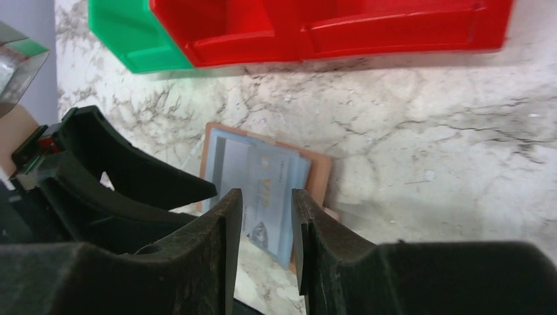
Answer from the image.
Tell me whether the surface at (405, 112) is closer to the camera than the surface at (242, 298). yes
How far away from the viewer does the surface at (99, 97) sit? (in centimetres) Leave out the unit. 46.9
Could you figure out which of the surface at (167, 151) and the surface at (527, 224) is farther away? surface at (167, 151)
